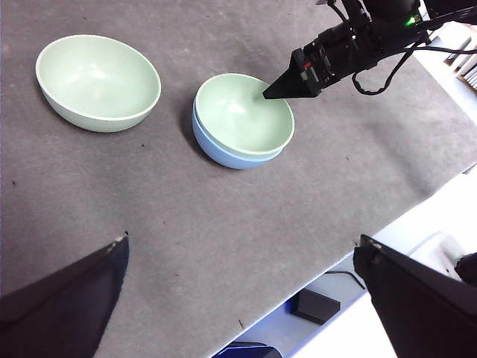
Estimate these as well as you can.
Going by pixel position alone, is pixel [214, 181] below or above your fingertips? In the image, pixel [214, 181] is above the fingertips.
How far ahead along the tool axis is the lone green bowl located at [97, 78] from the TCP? It's 0.361 meters.
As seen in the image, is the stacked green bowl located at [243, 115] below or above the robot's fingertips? In the image, the stacked green bowl located at [243, 115] is above the robot's fingertips.
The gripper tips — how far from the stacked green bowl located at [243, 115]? The fingertips are 0.409 meters from the stacked green bowl located at [243, 115].
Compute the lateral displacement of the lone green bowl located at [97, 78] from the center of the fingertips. Something like 0.197 meters left.
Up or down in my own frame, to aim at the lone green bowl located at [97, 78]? Up, in the camera frame.
